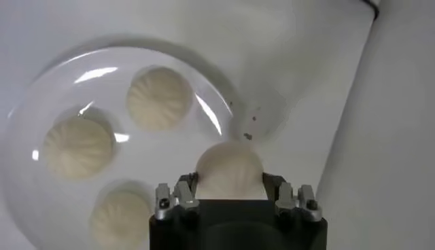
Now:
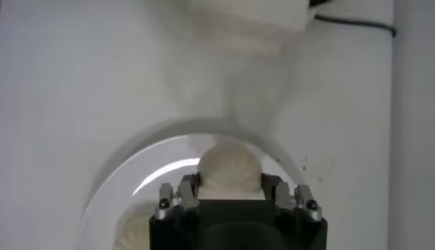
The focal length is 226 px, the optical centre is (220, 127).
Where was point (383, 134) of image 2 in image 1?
[335, 109]
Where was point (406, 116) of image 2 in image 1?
[360, 97]
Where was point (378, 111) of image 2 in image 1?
[337, 87]
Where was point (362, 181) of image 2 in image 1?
[303, 147]
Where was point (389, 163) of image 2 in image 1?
[333, 137]
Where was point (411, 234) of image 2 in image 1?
[330, 201]
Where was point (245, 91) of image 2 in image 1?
[215, 29]
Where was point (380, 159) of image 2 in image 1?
[326, 132]
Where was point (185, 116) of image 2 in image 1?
[148, 36]
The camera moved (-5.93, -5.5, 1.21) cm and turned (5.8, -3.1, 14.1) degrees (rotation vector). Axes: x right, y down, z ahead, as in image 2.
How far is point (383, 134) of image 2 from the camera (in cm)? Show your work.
In image 1: (335, 109)
Lens distortion: small
Without the rotation = (335, 109) rotated by (-5.8, 3.1, -14.1) degrees = (344, 102)
Disparity in x = 344 − 383 = -39 px
Pixels from centre = 344 − 220 = 124 px
Depth = (focal length × move right − pixels from centre × move ahead) ÷ disparity = (226 × (-5.93) − 124 × 1.21) ÷ (-39) = (-1340.18 − 150.04) ÷ (-39) = -1490.22 ÷ (-39) = 38.2 cm
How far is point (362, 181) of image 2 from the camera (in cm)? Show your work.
In image 1: (303, 147)
Lens distortion: small
Without the rotation = (303, 147) rotated by (-5.8, 3.1, -14.1) degrees = (323, 148)
Disparity in x = 323 − 362 = -39 px
Pixels from centre = 323 − 220 = 103 px
Depth = (focal length × move right − pixels from centre × move ahead) ÷ disparity = (226 × (-5.93) − 103 × 1.21) ÷ (-39) = (-1340.18 − 124.63) ÷ (-39) = -1464.81 ÷ (-39) = 37.6 cm
